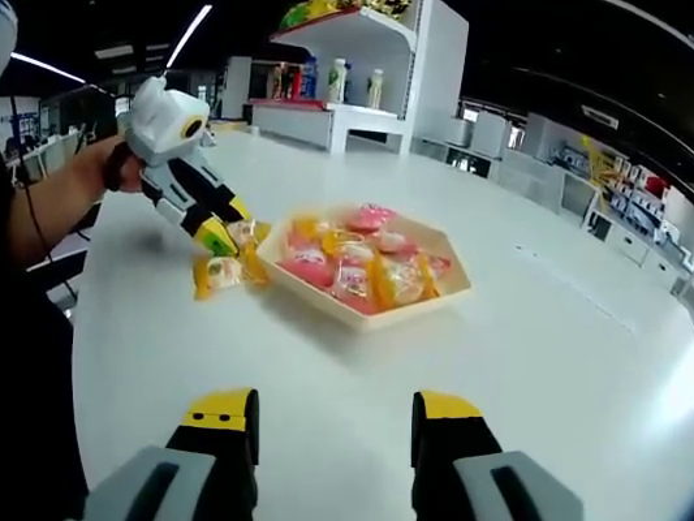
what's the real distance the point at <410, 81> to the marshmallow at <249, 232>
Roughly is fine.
Roughly 38 in.
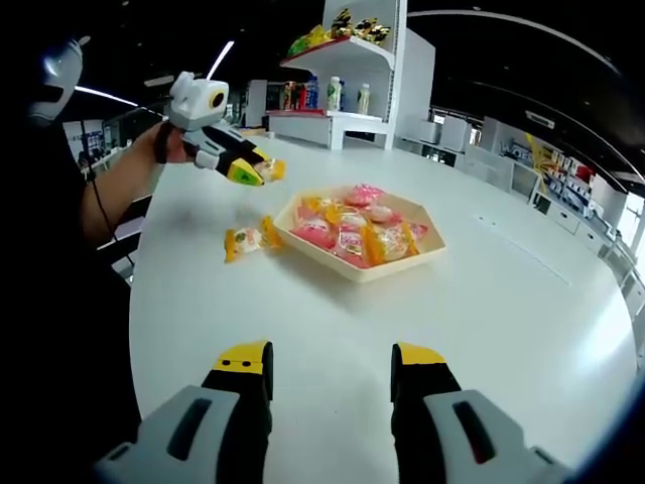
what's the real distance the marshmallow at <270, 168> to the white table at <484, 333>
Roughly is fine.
Roughly 12 in.
